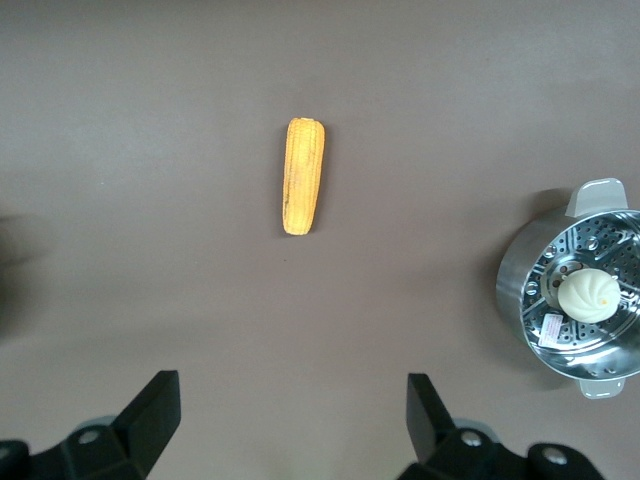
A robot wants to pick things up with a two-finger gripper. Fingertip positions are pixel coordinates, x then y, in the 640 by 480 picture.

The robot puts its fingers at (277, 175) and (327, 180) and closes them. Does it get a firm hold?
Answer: Yes

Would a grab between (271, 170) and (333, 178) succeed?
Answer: Yes

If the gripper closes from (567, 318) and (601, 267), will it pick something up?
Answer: Yes

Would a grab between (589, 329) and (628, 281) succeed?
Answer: No

